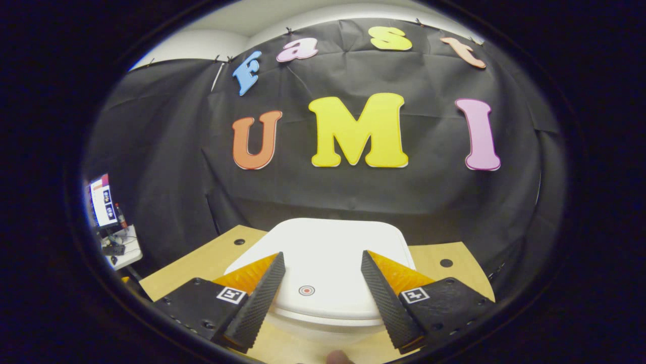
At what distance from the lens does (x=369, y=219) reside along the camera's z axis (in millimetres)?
569

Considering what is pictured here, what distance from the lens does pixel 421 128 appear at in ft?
1.426

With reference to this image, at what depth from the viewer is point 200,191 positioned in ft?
2.721

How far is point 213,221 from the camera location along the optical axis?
926 mm

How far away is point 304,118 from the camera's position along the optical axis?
575 millimetres

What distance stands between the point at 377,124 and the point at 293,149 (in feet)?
1.101

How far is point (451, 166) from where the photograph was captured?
41.4 centimetres

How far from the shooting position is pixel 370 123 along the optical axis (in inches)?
19.46

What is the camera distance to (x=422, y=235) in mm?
511

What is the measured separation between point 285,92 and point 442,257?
39.16 inches

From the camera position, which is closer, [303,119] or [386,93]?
[386,93]

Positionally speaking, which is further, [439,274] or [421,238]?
[421,238]

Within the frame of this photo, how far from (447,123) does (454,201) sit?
310 mm

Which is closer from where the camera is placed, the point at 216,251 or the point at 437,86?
the point at 437,86

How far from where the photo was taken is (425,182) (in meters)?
0.466

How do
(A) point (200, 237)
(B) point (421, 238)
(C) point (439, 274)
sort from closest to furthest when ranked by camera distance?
(C) point (439, 274) < (B) point (421, 238) < (A) point (200, 237)

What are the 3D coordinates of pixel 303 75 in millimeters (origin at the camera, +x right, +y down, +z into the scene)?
(-92, -554, 538)

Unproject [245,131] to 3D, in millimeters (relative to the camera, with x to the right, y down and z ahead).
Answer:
(-395, -316, 687)

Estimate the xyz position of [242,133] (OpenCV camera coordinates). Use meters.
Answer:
(-0.412, -0.305, 0.694)

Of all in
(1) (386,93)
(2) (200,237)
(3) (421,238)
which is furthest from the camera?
(2) (200,237)

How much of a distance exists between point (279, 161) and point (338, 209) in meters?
0.325

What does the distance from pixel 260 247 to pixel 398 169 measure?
1.564ft

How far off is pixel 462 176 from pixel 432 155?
14.3cm
